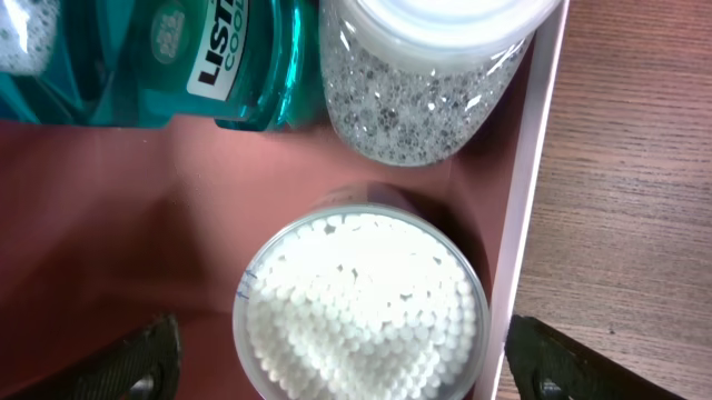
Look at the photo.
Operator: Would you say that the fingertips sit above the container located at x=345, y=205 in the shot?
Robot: No.
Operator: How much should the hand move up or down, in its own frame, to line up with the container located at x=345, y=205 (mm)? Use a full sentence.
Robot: Seen from the wrist camera, the container located at x=345, y=205 sits off the gripper axis vertically, at 25 mm up.
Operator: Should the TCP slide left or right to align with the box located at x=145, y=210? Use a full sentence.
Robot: To grasp the box located at x=145, y=210, the jaws have to slide left.
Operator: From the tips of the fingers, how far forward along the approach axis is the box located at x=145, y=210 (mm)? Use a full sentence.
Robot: Along the tool axis, the box located at x=145, y=210 sits beyond the tool tip by 104 mm.
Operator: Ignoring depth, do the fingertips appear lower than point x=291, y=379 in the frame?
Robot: No.
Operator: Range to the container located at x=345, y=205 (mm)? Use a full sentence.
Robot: The container located at x=345, y=205 appears at a camera distance of 108 mm.
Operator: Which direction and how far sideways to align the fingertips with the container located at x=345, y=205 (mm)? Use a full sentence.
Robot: The left/right displacement of the container located at x=345, y=205 relative to the tool tip is 2 mm left.
